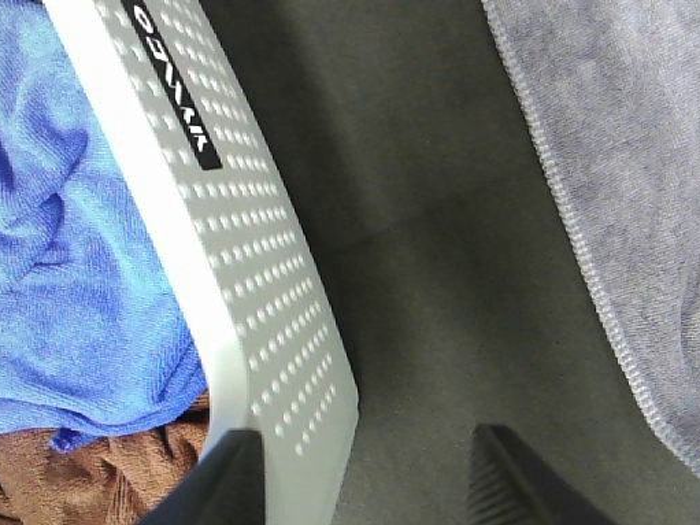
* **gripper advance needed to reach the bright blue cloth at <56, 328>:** 15.0 cm
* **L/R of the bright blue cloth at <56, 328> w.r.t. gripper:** Left
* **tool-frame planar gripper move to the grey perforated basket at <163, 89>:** 5.3 cm left / 6.0 cm up
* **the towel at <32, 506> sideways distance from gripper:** 13.0 cm left
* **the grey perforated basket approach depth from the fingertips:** 9.2 cm
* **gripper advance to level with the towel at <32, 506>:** 12.6 cm
